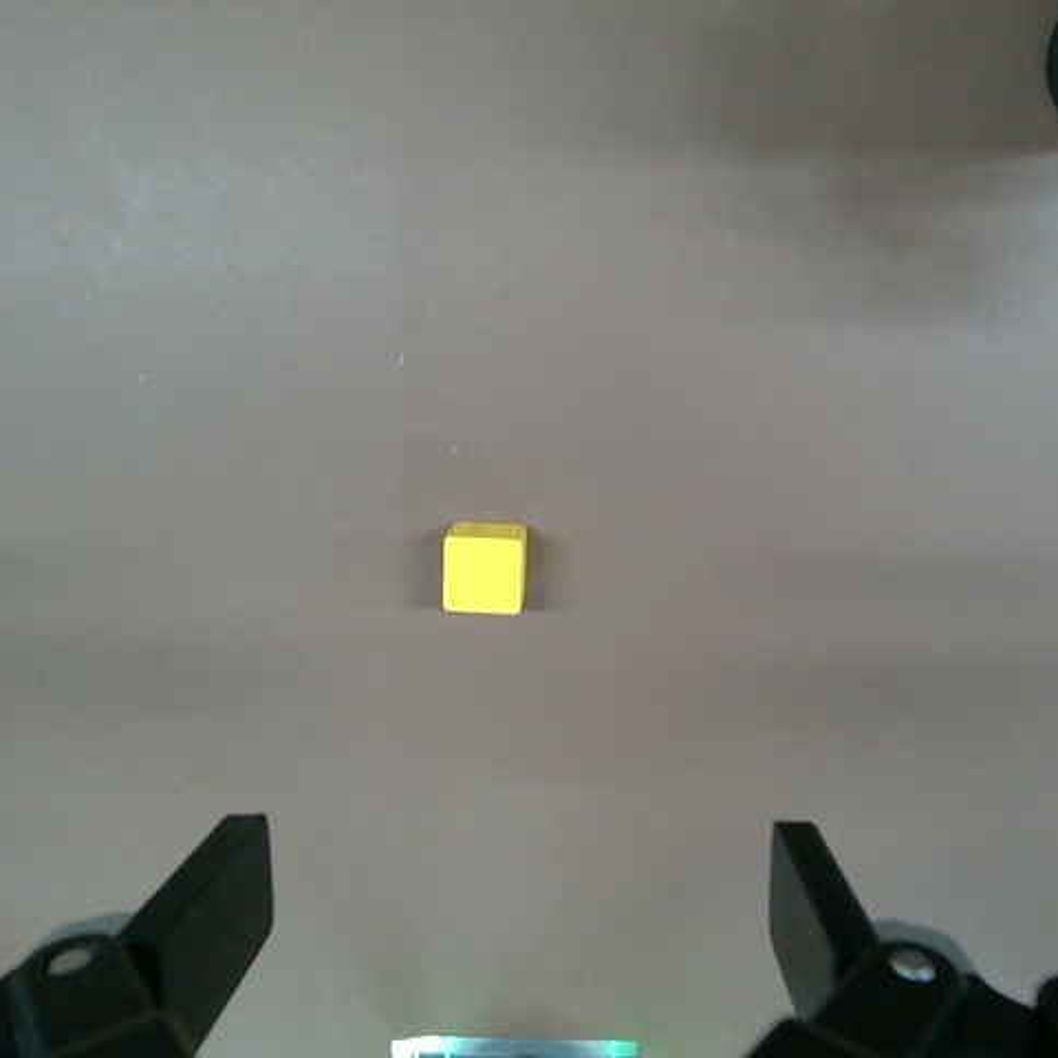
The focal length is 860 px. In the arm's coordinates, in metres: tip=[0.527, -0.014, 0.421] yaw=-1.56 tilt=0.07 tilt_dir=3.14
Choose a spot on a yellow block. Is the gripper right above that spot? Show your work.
Yellow block: at (483, 556)
Spot straight below the gripper: (563, 507)
Gap right in the picture ~ -0.049 m
Gap up in the picture ~ -0.022 m
Picture right, in the arm's axes = (cos(yaw), sin(yaw)) = (cos(-1.56), sin(-1.56)) = (0.011, -1.000)
Picture up, in the arm's axes = (-sin(yaw), cos(yaw)) = (1.000, 0.011)
Move = gap right * picture right + gap up * picture up = -0.049 * (0.011, -1.000) + (-0.022) * (1.000, 0.011) = (-0.023, 0.049) m
Target = tip + move = (0.527, -0.014) + (-0.023, 0.049) = (0.504, 0.035) m
Length of the move = sqrt((-0.023)**2 + 0.049**2) = 0.054 m
Lined up (within 0.02 m)? 0.054 >= 0.02, so no
